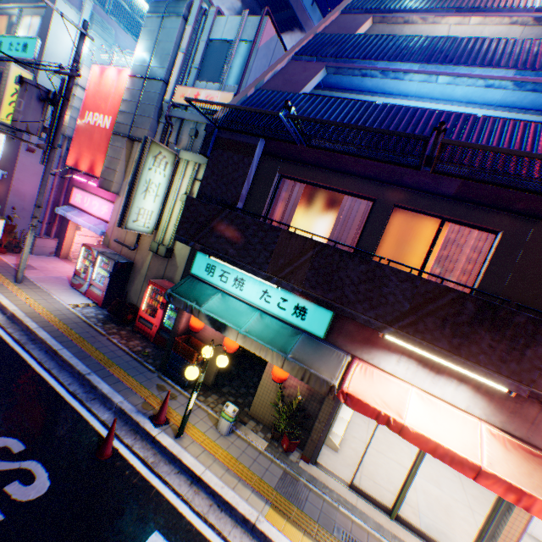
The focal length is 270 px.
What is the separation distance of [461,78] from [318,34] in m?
5.23

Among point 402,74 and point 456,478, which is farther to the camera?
point 456,478

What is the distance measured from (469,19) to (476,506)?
14413 mm

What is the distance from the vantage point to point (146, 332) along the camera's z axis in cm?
1016

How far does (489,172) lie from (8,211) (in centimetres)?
1825

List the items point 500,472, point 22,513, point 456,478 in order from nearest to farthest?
point 22,513, point 500,472, point 456,478

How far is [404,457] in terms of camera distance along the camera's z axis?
8773 mm

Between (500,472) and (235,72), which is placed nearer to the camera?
(500,472)

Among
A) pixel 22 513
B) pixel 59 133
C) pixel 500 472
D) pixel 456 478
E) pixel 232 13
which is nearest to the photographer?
pixel 22 513

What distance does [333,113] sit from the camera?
6.31m

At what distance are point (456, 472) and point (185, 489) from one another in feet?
29.4

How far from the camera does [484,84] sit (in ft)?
21.0

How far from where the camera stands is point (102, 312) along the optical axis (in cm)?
1087

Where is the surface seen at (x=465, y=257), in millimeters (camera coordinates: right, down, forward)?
(4306, -291, 6004)

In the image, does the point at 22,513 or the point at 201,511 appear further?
the point at 201,511

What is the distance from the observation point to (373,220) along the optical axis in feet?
21.3

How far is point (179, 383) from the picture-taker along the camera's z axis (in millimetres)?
8352

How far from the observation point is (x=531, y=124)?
5.14 metres

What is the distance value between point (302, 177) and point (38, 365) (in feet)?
28.5

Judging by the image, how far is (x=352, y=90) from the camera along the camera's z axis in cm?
867

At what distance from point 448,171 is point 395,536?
763cm

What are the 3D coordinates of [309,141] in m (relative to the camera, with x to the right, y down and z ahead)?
(0.79, -2.66, 5.59)

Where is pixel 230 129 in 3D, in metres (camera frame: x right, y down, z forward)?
(-0.98, -3.45, 6.58)
